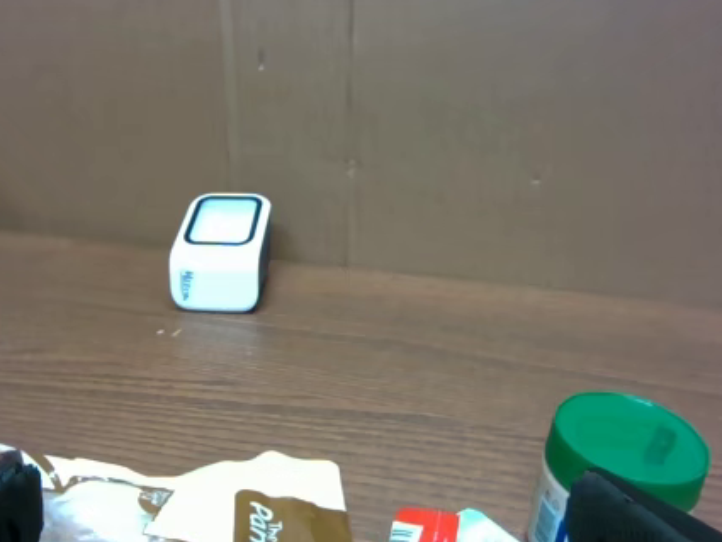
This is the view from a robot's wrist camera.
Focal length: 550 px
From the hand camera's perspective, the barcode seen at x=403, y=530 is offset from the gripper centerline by 6 in down.
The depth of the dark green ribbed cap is 10 in.
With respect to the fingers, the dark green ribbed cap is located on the right.
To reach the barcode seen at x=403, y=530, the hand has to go right.
